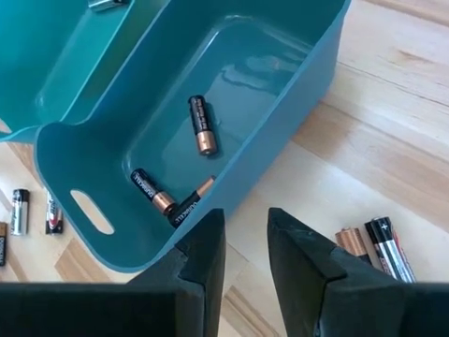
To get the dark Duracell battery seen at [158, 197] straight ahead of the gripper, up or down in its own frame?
Down
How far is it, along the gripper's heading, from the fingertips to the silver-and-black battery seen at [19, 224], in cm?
Roughly 18.2 cm
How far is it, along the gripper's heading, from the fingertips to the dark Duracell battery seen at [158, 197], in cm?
Roughly 12.1 cm
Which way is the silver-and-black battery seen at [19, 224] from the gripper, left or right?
Left
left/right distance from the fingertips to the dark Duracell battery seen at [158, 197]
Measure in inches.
Left 2.1 in
